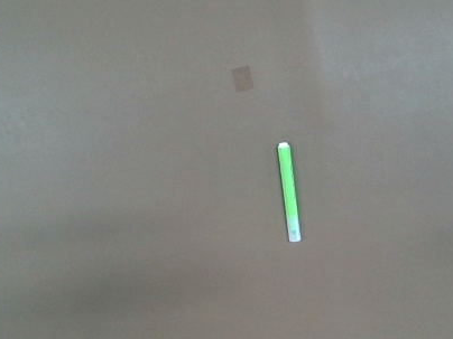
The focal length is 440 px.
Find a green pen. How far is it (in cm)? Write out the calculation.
Pixel: (284, 149)
Edge pixels: (283, 142), (295, 241)
Apparent span = sqrt((295 - 283)**2 + (241 - 142)**2) = 100 px
True span ~ 13.4 cm
Depth = focal length * true span / apparent span = 440 * 13.4 / 100 = 59.0 cm
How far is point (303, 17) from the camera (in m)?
0.55
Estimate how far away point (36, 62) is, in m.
0.56
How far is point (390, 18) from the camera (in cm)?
55.3
